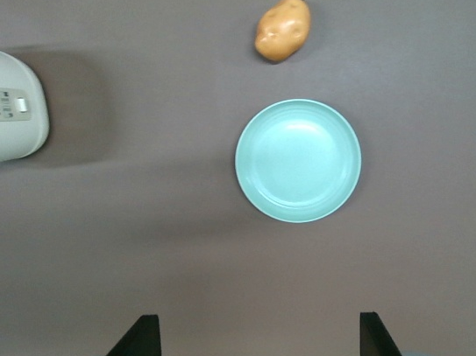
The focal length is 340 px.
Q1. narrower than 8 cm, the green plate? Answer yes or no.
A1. no

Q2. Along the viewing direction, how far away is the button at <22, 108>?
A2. ~47.1 cm

